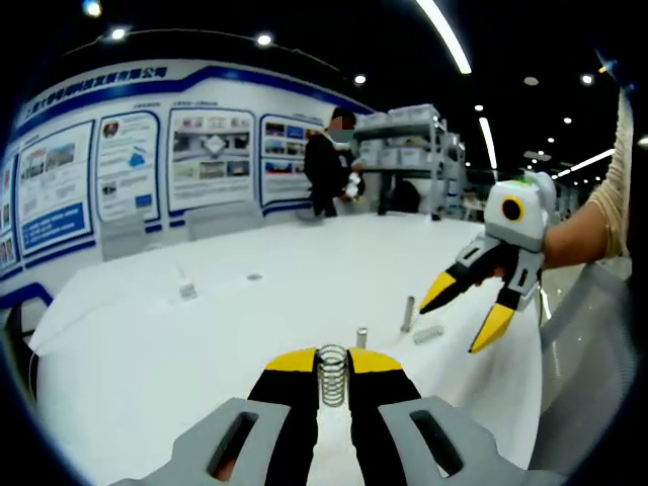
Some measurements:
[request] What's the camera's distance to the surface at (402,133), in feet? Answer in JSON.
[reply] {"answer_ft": 8.2}
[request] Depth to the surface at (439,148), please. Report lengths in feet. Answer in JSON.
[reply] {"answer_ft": 8.3}
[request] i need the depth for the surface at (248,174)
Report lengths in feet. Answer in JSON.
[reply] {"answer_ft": 6.8}
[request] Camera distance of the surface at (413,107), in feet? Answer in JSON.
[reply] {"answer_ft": 6.7}
